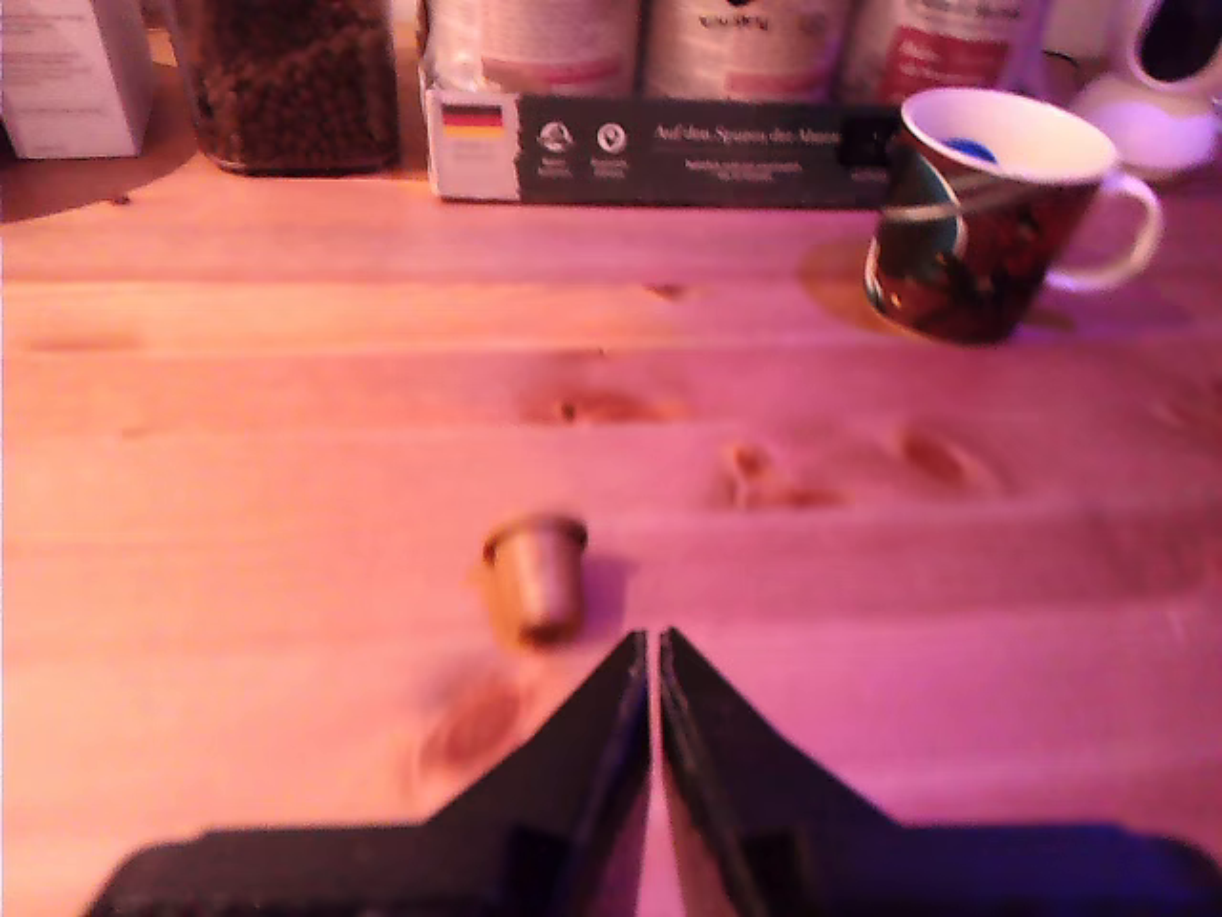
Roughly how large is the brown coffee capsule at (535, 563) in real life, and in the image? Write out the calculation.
Actual size: about 3.4 cm
Edge pixels: (535, 514), (535, 640)
Apparent size = 640 - 514 = 126 px
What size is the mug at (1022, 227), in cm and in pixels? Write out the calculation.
Actual size: about 10.9 cm
Edge pixels: (889, 196), (1151, 257)
Apparent size = sqrt((1151 - 889)^2 + (257 - 196)^2) = 269 px
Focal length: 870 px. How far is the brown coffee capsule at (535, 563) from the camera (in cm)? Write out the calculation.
Depth = focal length * actual size / apparent size = 870 * 3.4 / 126 = 23.5 cm
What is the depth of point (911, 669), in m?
0.25
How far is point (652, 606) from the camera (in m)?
0.26
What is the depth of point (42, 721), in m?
0.21
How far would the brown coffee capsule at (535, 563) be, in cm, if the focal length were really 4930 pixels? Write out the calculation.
Depth = focal length * actual size / apparent size = 4930 * 3.4 / 126 = 133.0 cm
